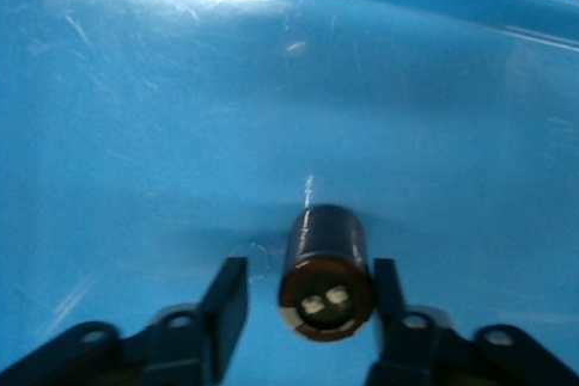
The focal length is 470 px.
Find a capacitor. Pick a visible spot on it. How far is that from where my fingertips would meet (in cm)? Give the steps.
Where the fingertips would meet: pixel (308, 301), depth ≈ 16.4 cm
Capacitor: pixel (327, 299), depth ≈ 13.9 cm
Ahead = object depth - fingertip depth = 13.9 - 16.4 = -2.5 cm
Right of the fingertips ≈ 0.7 cm
Down from the fingertips ≈ -1.0 cm
Straight-line distance = sqrt(ahead^2 + right^2 + down^2) = sqrt((-2.5)^2 + 0.7^2 + (-1.0)^2) = 2.8 cm
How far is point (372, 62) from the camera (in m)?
0.166
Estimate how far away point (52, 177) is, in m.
0.172
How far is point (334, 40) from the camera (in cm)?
16.4
